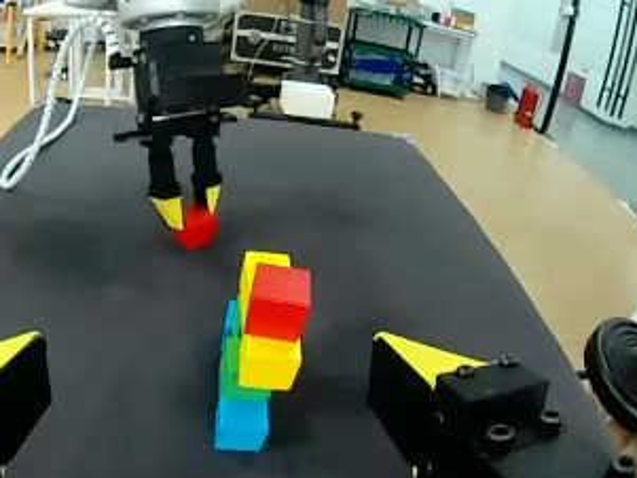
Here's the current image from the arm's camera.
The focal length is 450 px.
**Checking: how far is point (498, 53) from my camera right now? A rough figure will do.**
4.6 m

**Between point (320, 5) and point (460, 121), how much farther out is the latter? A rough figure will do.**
1.5 m

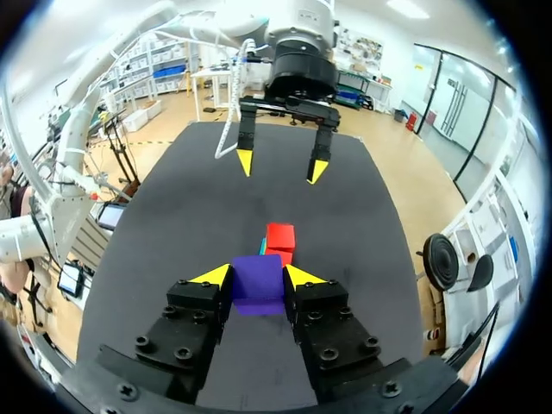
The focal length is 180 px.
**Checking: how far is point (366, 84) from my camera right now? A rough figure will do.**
3.0 m

